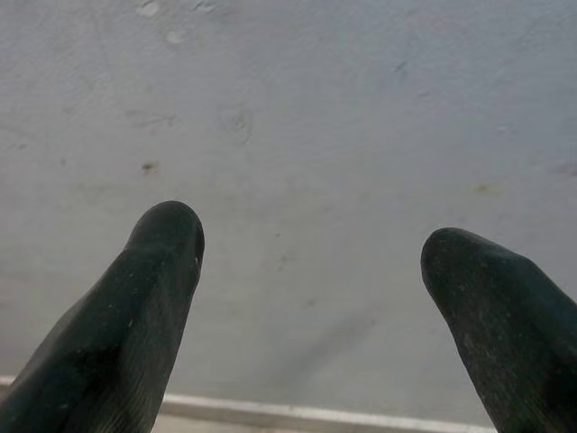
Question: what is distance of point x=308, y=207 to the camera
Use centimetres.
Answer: 41.5 cm

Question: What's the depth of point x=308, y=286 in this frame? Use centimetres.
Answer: 50.9 cm

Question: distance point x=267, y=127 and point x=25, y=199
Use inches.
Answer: 12.7 in

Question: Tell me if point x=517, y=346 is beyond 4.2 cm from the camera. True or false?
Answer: true

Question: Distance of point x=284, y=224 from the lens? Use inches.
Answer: 17.2 in

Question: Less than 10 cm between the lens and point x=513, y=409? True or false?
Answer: true

